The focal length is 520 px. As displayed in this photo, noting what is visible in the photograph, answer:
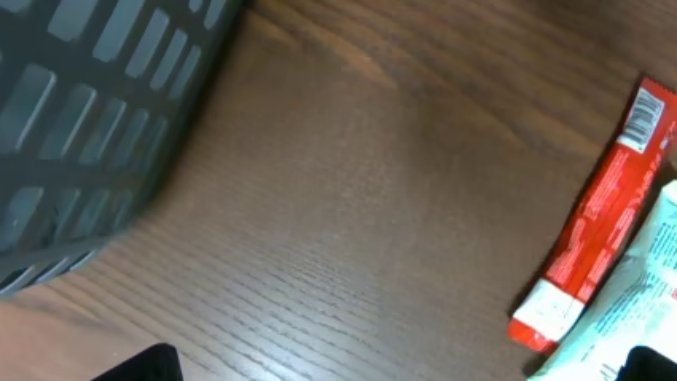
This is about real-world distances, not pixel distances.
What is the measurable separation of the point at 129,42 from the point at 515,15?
197 millimetres

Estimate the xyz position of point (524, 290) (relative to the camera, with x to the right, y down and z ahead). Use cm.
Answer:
(10.0, 5.4, 26.8)

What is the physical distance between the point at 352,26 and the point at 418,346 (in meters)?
0.179

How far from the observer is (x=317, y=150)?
287 millimetres

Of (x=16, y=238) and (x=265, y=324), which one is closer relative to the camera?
(x=16, y=238)

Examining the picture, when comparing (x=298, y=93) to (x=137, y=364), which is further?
(x=298, y=93)

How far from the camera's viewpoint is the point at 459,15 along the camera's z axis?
0.923 feet

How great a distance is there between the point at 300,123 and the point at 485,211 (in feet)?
0.366

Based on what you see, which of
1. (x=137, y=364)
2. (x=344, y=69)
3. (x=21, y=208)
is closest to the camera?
(x=137, y=364)

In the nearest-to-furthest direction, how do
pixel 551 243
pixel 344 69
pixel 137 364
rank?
1. pixel 137 364
2. pixel 551 243
3. pixel 344 69

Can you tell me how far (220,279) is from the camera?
0.949 feet

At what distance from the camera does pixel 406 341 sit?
274 mm

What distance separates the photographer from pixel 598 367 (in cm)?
23.9

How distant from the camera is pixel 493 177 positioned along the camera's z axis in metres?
0.273

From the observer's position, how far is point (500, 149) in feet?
0.898

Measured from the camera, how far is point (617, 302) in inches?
9.55

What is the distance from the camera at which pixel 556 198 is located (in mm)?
268

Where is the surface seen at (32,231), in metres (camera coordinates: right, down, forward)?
(-0.104, 0.014, 0.188)

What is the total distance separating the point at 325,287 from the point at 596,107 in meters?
0.177

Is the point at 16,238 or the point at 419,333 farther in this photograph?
the point at 419,333

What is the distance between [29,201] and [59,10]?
0.065m

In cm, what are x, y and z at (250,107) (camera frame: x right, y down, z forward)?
(-4.7, -4.6, 29.3)

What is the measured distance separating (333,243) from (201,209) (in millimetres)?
75
